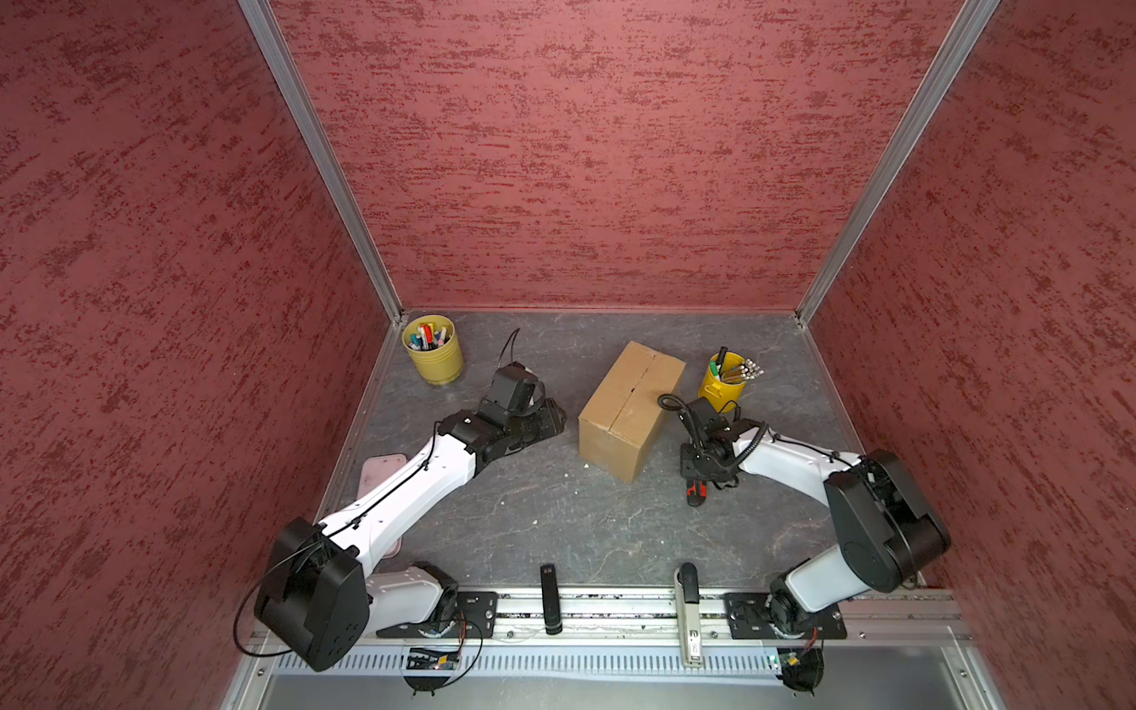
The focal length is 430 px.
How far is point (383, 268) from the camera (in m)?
1.150
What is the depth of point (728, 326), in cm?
121.1
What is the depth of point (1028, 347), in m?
0.647
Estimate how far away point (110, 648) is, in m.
0.515
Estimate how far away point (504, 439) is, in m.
0.613
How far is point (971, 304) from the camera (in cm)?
74.3
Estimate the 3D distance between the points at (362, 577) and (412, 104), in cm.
82.1
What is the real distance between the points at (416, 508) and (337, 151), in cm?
80.9
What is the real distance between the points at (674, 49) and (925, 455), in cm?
90.3
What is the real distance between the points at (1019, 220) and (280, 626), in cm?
110.7
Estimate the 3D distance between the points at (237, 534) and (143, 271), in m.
0.430
